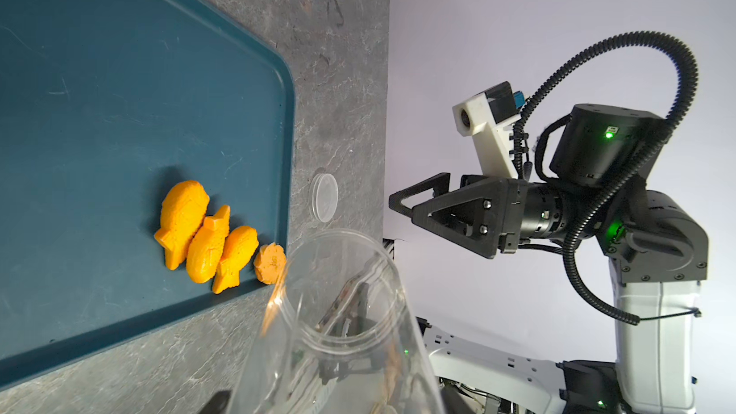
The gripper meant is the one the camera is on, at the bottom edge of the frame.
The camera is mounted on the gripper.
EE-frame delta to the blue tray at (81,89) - 135mm left, then 82mm up, then 119mm forward
